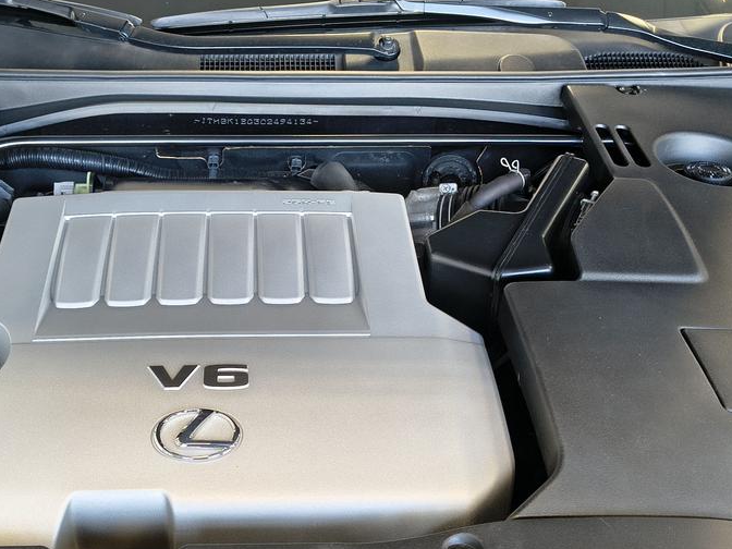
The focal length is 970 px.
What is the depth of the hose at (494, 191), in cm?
110.5
